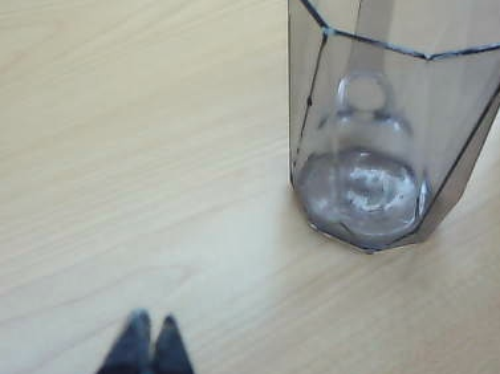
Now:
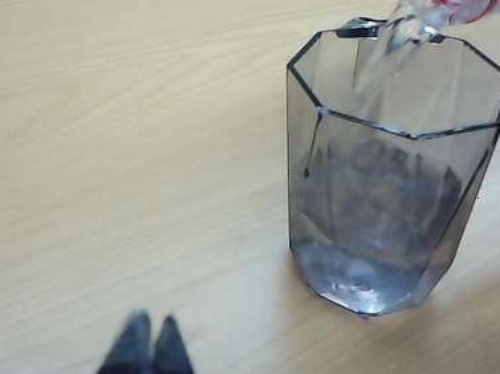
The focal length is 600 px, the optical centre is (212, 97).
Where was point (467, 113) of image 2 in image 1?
[485, 32]
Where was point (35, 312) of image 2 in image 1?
[25, 249]
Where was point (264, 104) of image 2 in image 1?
[264, 36]
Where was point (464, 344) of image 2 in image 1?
[473, 277]
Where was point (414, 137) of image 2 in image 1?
[428, 57]
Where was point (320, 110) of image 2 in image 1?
[325, 31]
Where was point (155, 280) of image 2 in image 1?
[151, 216]
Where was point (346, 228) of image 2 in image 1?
[352, 160]
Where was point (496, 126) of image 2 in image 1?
out of view
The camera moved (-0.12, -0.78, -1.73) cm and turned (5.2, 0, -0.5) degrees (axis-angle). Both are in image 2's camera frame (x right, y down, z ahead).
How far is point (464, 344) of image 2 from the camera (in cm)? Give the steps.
In image 1: (473, 277)
Lens distortion: small
With the camera's turn undone = (473, 277) rotated by (-5.2, 0, 0.5) degrees = (480, 341)
Shift in x = 480 - 464 = 16 px
Pixels from centre = 480 - 212 = 268 px
Depth = (focal length * move right - pixels from centre * move ahead) / shift = (600 * (-0.12) - 268 * (-1.73)) / 16 = (-72 - (-463.64)) / 16 = 391.64 / 16 = 24.5 cm
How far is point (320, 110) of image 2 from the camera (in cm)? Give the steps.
In image 1: (325, 31)
Lens distortion: small
With the camera's turn undone = (325, 31) rotated by (-5.2, 0, 0.5) degrees = (325, 87)
Shift in y = 87 - 110 = -23 px
Pixels from centre = 87 - 97 = -10 px
Depth = (focal length * move down - pixels from centre * move ahead) / shift = (600 * (-0.78) - (-10) * (-1.73)) / (-23) = (-468 - 17.3) / (-23) = -485.3 / (-23) = 21.1 cm
